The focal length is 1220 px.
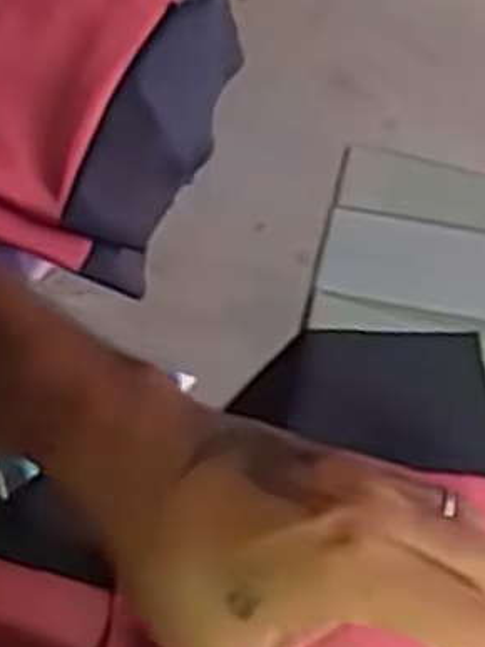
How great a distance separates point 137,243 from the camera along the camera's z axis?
2.786ft

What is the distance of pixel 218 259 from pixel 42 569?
94.2 centimetres

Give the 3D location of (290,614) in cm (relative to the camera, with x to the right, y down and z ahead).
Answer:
(1.4, 8.6, 36.8)

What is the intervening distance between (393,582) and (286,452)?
0.175 feet

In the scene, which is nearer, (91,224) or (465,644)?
(465,644)

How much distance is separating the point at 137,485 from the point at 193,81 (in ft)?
1.859

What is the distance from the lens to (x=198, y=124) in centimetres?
89.2

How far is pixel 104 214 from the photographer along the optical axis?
0.841m

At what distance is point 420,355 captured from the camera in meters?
0.498

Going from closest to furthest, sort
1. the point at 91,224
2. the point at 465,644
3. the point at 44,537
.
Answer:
the point at 465,644
the point at 44,537
the point at 91,224

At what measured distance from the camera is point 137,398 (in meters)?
0.394

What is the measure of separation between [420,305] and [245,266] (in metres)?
0.932

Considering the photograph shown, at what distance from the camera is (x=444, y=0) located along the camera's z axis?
163.1 centimetres

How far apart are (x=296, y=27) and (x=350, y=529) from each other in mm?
1352

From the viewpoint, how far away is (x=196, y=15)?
902 mm

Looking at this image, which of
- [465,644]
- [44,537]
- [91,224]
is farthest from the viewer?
[91,224]

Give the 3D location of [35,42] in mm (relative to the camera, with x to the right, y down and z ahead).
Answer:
(-148, -201, 854)

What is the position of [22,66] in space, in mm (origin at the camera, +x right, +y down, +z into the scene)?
(-157, -185, 855)

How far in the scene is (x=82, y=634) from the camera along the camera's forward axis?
0.501 m

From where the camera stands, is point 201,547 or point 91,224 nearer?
point 201,547

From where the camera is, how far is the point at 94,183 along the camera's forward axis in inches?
32.99

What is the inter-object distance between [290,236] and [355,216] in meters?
0.900
